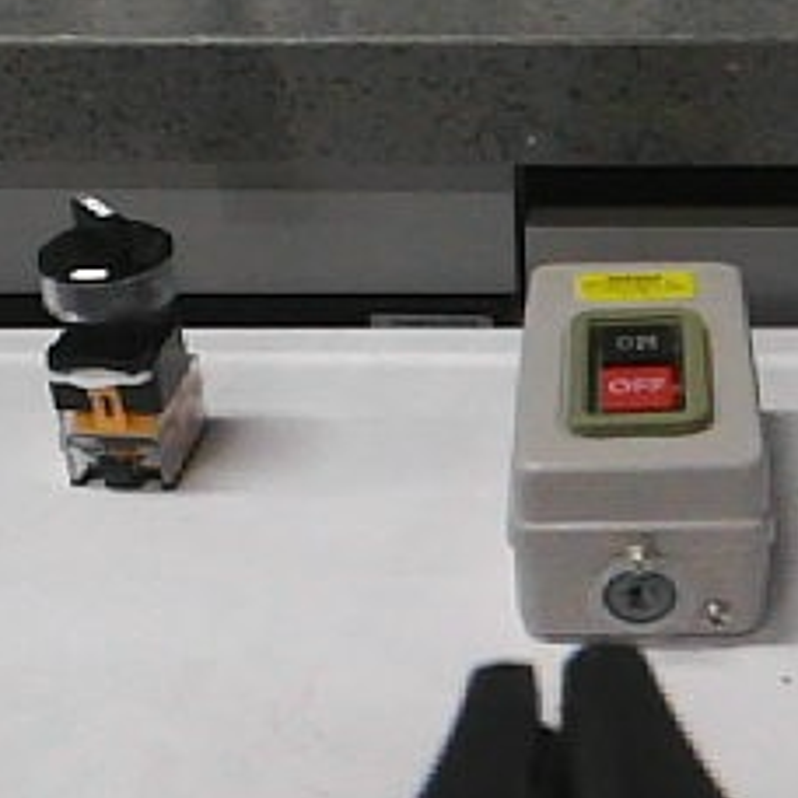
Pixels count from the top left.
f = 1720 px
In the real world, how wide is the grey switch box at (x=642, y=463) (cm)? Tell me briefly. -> Approximately 5.5cm.
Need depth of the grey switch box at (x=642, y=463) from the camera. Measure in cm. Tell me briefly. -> Roughly 37.5cm.
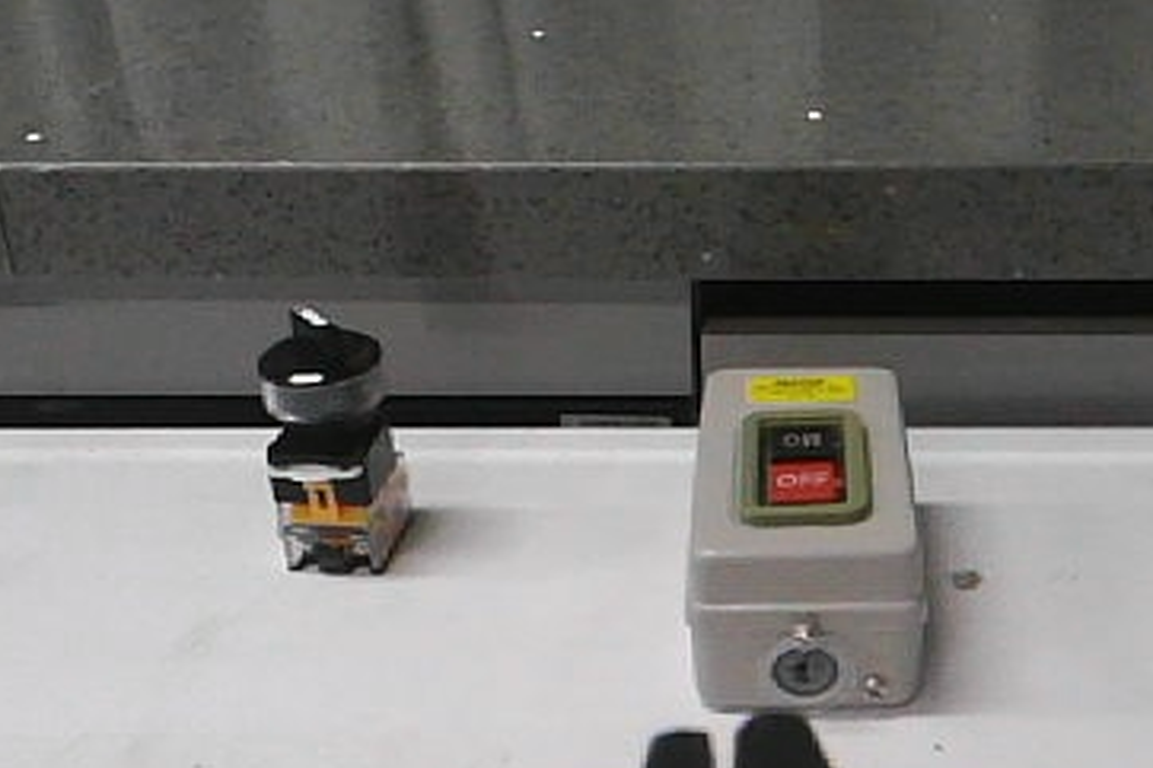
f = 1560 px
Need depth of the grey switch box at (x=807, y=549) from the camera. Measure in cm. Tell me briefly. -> Roughly 37.7cm.
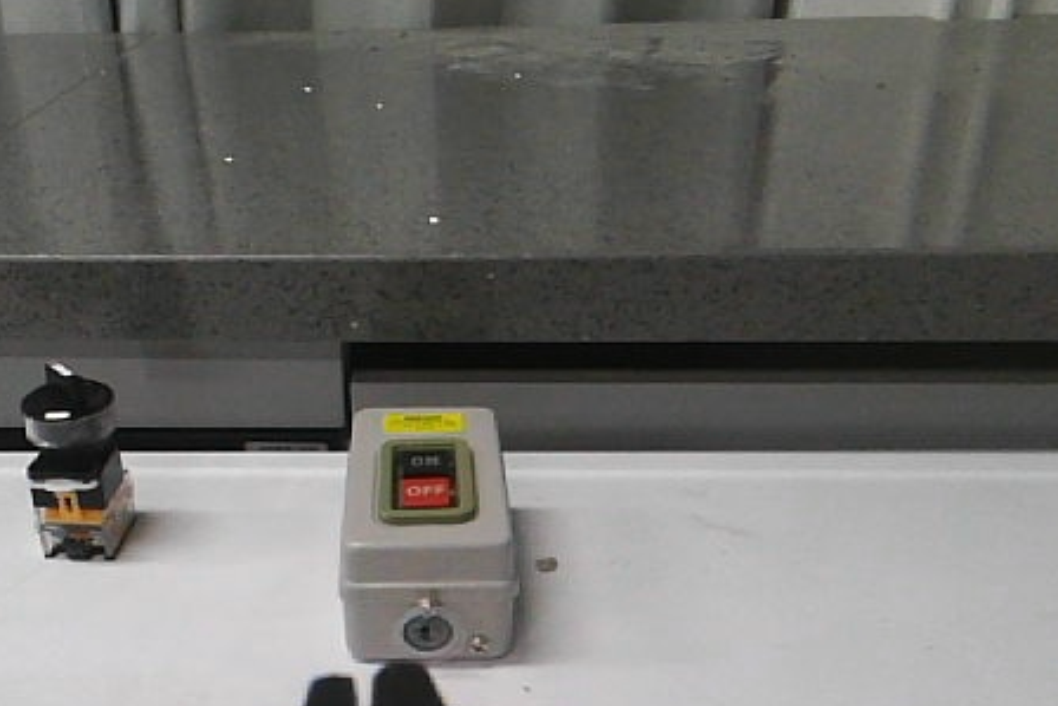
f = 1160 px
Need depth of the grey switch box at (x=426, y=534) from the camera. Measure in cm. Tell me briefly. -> Roughly 38.0cm.
